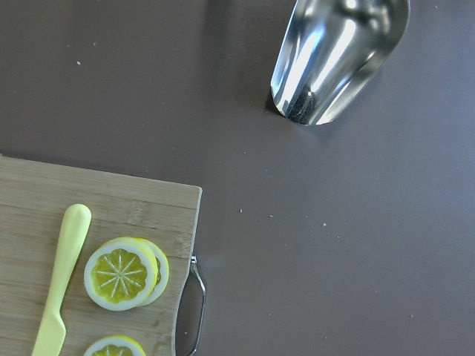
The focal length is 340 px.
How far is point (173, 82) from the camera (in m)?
0.326
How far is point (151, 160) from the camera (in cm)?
32.2
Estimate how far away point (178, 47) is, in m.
0.328
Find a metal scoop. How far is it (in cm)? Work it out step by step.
Location: (338, 41)
Opposite edges: (283, 39), (378, 69)
Apparent size = sqrt((378 - 283)^2 + (69 - 39)^2) = 100 px
Real size: about 9.4 cm
Distance from the camera = focal length * real size / apparent size = 340 * 9.4 / 100 = 32.0 cm
